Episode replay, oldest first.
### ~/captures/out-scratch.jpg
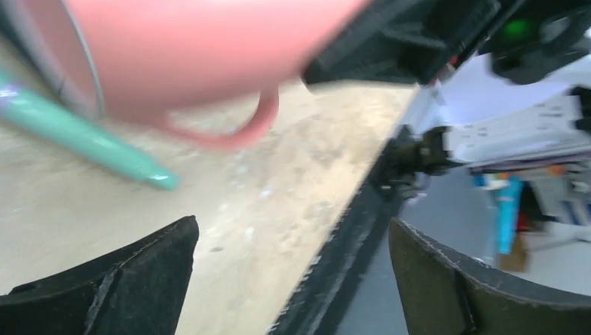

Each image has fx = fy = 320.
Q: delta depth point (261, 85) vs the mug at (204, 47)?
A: Seen from the camera, point (261, 85) lies further off than the mug at (204, 47) by about 0.9 inches.
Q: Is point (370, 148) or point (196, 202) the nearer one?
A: When point (370, 148) and point (196, 202) are compared by distance to the camera, the closer is point (196, 202).
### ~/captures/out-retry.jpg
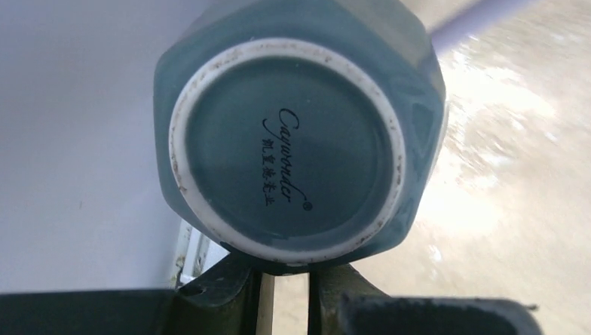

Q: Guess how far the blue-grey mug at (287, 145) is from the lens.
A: The distance between the camera and the blue-grey mug at (287, 145) comes out to 2.8 inches.
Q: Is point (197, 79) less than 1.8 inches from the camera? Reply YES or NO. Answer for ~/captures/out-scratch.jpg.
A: NO.
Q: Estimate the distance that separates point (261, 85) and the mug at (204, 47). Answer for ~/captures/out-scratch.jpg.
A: Point (261, 85) and the mug at (204, 47) are 1.1 inches apart.
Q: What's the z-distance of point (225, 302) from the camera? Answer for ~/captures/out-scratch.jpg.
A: The camera depth at point (225, 302) is 16.8 inches.
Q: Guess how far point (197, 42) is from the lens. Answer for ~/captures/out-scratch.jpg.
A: The distance between the lens and point (197, 42) is 3.7 inches.
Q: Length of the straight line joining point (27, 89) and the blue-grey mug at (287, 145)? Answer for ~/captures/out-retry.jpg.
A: Going straight from point (27, 89) to the blue-grey mug at (287, 145) covers 4.4 inches.
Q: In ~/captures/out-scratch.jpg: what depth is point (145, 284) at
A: The z-distance from the camera to point (145, 284) is 3.9 inches.
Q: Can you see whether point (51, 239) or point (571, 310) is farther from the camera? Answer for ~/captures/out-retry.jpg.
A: Seen from the camera, of point (51, 239) and point (571, 310) the further one is point (571, 310).
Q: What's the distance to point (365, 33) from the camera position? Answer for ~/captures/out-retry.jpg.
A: The distance between the lens and point (365, 33) is 2.4 inches.
